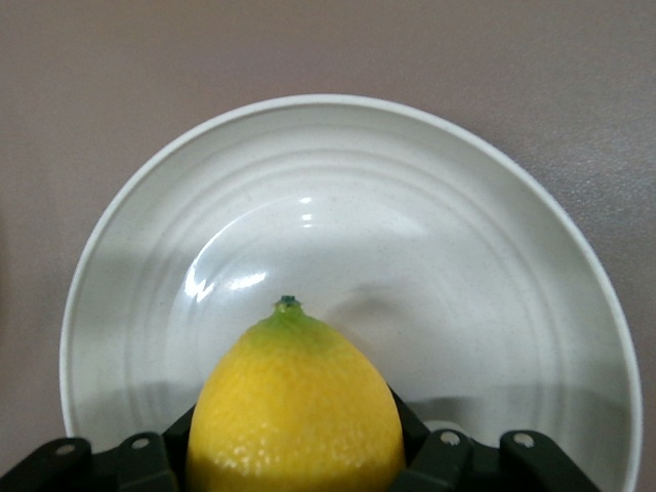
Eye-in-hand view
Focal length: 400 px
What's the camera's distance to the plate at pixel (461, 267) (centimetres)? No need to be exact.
14 cm
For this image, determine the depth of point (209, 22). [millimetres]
167 mm
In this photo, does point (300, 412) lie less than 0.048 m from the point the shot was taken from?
no
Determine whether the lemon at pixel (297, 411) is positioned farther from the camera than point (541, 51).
no
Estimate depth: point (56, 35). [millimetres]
183 mm
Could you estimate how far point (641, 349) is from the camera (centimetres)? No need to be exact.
14 cm
